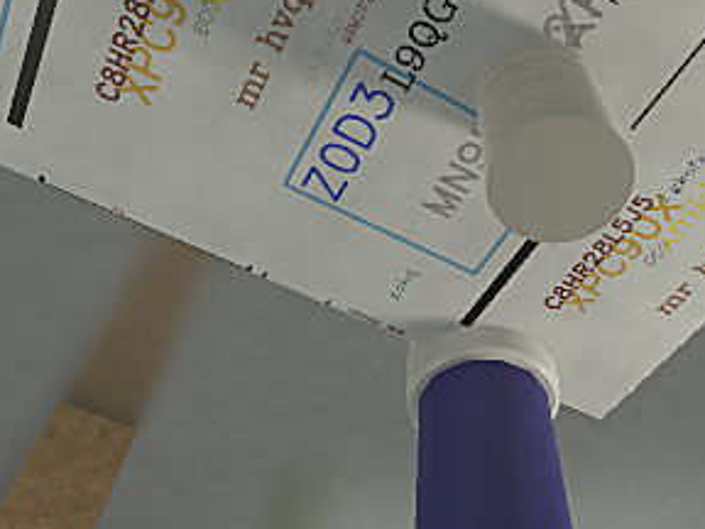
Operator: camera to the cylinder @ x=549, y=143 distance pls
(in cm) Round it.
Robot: 24 cm
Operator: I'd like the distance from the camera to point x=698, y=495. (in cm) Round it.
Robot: 152 cm
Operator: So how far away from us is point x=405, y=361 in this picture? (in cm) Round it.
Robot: 134 cm
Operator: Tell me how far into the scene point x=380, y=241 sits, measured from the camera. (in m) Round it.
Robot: 0.37 m
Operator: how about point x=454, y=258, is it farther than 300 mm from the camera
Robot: Yep
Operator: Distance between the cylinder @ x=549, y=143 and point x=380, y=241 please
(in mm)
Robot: 144 mm
